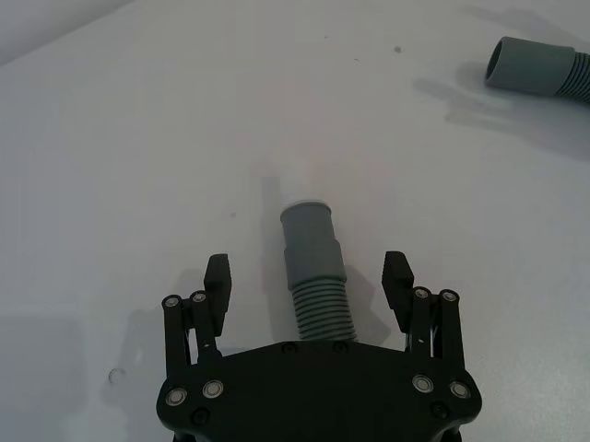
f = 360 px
I need to know if point (313,165) is closer than 5.1 in to the camera. Answer yes or no.
=> no
I need to know if point (146,323) is closer than 10 in to the camera. Answer yes or no.
=> yes
I need to know if point (330,318) is closer than 10 in to the camera. Answer yes or no.
=> yes
